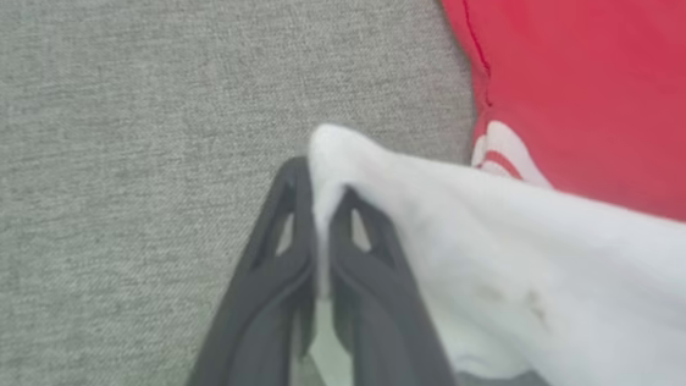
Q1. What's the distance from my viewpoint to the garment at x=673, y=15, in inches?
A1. ~8.0in

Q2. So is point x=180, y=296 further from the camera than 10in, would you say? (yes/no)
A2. no

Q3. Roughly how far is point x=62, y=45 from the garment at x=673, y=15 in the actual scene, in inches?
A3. ~8.0in

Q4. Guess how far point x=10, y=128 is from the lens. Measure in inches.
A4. ~6.4in

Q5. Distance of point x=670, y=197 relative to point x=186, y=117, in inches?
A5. ~5.7in

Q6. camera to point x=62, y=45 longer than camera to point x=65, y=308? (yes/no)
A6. yes

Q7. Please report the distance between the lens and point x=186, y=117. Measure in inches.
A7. ~6.6in

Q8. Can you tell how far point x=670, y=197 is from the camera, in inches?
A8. ~6.9in

